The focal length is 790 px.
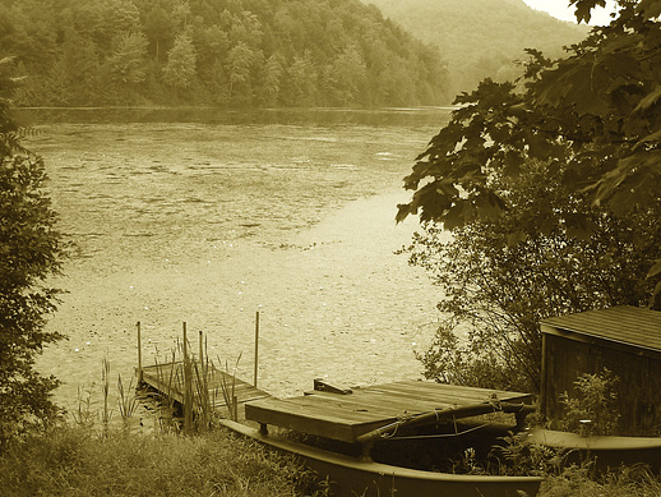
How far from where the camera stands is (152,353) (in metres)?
12.9

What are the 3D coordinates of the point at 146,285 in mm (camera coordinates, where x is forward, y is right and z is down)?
(18072, -4204, 846)

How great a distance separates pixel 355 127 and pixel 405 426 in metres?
55.8

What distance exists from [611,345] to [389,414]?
200cm

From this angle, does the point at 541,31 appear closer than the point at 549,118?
No

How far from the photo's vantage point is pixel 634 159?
2528mm

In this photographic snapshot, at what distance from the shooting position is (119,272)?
19.3 m

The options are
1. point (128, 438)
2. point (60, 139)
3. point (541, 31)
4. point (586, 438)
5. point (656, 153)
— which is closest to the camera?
point (656, 153)

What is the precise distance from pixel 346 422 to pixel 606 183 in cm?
297

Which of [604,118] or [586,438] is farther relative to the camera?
[586,438]

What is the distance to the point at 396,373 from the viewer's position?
38.6 feet

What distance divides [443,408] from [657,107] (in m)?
2.93

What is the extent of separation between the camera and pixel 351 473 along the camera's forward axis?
528 cm

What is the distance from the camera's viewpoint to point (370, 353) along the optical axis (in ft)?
42.7

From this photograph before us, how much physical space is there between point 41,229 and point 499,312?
6.11 m

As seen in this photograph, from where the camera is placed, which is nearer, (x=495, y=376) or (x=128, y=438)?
(x=128, y=438)

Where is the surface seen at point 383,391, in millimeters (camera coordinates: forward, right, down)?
(6500, 437, 1181)

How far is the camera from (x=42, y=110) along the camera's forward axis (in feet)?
182

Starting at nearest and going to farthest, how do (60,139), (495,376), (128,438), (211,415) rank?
(128,438), (211,415), (495,376), (60,139)

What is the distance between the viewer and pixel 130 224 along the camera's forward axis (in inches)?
995

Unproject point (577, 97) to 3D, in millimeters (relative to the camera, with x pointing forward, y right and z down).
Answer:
(2967, 926, -564)

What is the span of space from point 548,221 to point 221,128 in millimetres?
51217

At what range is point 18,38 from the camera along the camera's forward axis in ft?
191
